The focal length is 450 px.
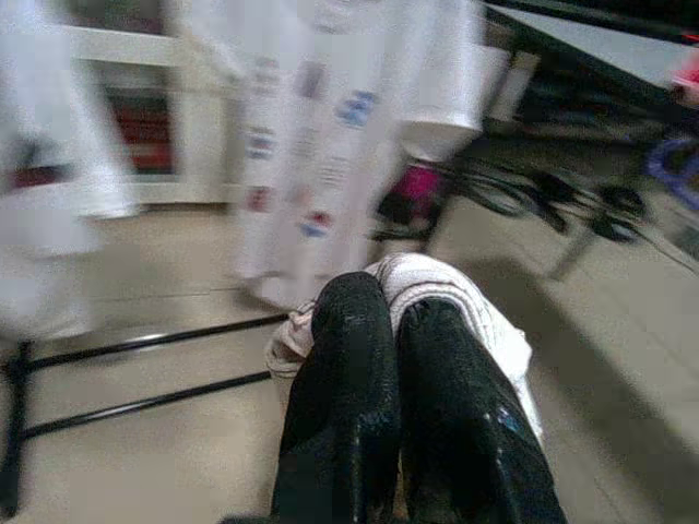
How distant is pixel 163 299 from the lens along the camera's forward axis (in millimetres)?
949

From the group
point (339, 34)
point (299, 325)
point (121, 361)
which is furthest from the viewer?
point (121, 361)

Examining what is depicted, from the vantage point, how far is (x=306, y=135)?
0.680m

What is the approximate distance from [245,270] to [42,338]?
14.56 inches

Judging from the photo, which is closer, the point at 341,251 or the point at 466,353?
the point at 466,353

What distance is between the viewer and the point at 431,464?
0.205ft

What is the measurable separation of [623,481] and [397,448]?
105.8 centimetres

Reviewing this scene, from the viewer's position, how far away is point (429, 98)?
58.5cm

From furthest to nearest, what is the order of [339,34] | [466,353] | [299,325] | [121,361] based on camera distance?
1. [121,361]
2. [339,34]
3. [299,325]
4. [466,353]

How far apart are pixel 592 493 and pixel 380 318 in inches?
39.24

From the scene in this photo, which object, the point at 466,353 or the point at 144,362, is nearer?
the point at 466,353

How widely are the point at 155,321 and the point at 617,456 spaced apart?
3.264ft

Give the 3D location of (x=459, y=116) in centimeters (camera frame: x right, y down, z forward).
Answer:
(14.1, -19.4, 58.3)

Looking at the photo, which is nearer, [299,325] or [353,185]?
[299,325]

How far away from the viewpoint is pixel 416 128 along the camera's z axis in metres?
0.613

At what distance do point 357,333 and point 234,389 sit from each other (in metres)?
0.835

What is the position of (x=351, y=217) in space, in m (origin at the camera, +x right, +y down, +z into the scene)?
(-0.002, -0.074, 0.729)

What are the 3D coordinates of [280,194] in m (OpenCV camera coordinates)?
(-0.122, -0.116, 0.755)

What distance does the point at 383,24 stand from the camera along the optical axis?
0.561 metres

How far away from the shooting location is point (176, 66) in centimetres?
96.3

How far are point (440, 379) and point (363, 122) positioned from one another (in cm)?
61.2

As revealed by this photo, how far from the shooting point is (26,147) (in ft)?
1.529

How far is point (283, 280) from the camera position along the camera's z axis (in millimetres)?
896
